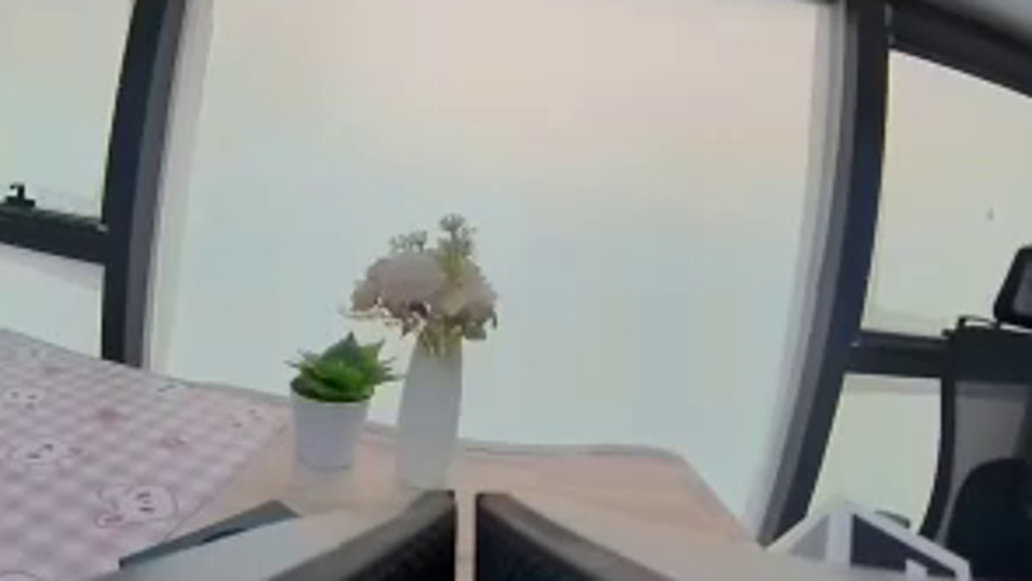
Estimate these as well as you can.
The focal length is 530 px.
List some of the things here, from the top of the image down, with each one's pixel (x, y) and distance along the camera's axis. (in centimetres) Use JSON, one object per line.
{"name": "green potted plant", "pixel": [334, 386], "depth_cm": 63.2}
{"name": "white flower vase", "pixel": [428, 414], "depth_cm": 62.4}
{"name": "white flower vase", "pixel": [330, 435], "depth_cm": 63.0}

